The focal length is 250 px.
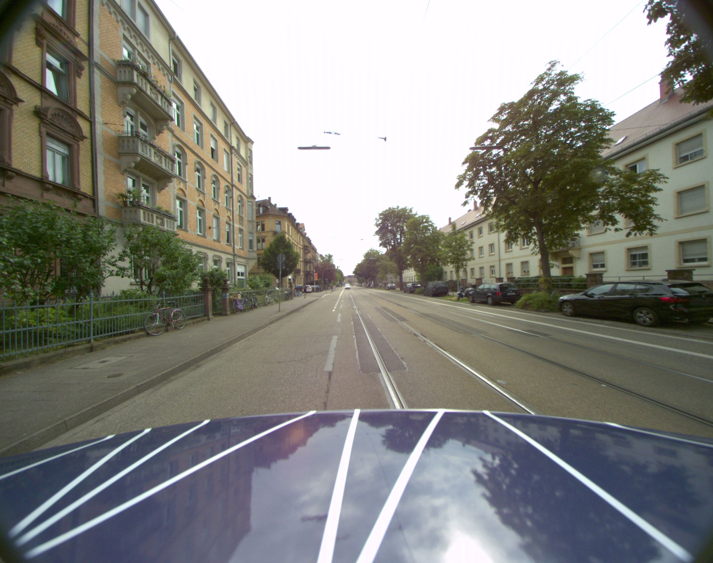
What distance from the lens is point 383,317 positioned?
12792 mm

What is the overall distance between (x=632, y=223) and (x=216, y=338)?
15.3 meters

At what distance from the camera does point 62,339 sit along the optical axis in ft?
21.4

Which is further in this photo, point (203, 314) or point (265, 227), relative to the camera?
point (265, 227)

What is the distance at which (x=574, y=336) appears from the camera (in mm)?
7637

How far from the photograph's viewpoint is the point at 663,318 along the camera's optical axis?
734cm

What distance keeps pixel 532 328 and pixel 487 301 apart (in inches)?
312

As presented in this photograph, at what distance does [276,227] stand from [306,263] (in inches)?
949

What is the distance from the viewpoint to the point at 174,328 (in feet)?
28.9

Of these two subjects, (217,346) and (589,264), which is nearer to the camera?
(217,346)

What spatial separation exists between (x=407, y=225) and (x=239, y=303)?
24235 millimetres

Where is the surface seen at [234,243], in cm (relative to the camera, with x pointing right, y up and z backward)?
(-1319, 436, -2685)

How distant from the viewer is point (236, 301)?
42.3 feet

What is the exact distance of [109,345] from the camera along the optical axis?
251 inches

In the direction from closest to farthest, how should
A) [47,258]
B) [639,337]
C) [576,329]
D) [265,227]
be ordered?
[47,258] < [639,337] < [576,329] < [265,227]

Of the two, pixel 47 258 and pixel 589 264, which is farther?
pixel 589 264

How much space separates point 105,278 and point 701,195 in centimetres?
2827

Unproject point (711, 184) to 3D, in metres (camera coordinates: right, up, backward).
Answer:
(19.25, 5.46, -13.64)

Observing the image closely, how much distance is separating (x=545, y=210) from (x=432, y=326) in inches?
338

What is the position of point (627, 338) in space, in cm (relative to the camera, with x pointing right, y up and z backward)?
(777, -157, -723)

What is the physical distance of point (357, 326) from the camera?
10424 millimetres

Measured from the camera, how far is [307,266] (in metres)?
76.1

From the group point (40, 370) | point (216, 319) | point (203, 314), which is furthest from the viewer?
point (216, 319)
